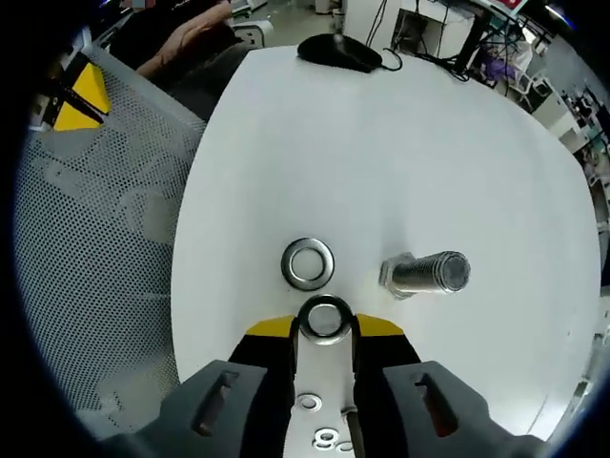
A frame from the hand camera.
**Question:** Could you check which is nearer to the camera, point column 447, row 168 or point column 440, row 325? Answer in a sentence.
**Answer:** It looks like point column 440, row 325 is nearer.

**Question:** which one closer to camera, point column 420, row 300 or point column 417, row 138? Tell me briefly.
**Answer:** point column 420, row 300

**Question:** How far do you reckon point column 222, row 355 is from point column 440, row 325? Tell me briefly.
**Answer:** roughly 17.1 cm

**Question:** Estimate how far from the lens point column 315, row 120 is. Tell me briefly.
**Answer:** Approximately 16.8 cm.

